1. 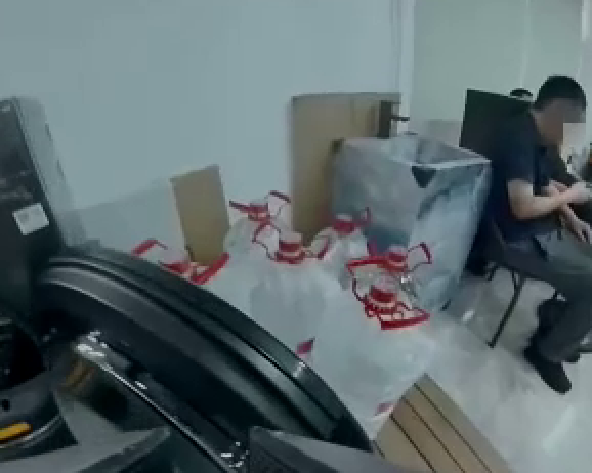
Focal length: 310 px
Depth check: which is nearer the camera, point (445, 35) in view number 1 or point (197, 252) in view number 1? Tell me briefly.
The closer one is point (197, 252) in view number 1.
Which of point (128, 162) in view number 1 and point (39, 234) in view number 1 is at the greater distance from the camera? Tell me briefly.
Looks like point (128, 162) in view number 1.
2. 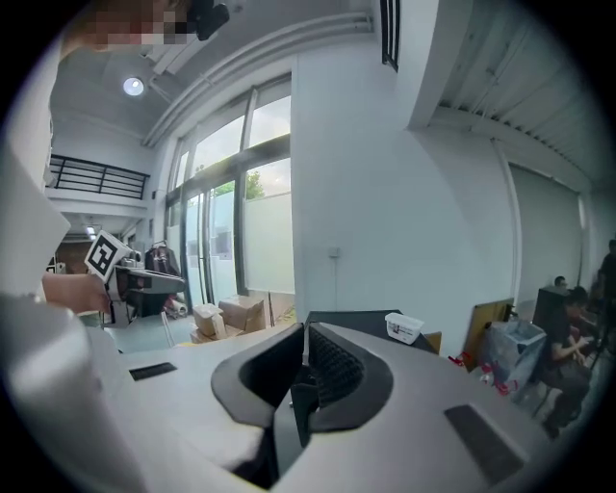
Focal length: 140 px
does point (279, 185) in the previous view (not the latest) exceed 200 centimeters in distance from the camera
No
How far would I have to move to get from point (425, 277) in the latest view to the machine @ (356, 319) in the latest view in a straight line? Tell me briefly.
Estimated: 75.9 centimeters.
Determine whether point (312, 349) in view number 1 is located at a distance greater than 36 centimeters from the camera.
Yes
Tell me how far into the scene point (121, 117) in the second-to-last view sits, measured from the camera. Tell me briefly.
Roughly 96.4 centimeters from the viewpoint.
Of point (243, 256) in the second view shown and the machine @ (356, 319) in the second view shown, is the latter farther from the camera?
No
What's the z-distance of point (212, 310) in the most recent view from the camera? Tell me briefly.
Around 126.7 centimeters.
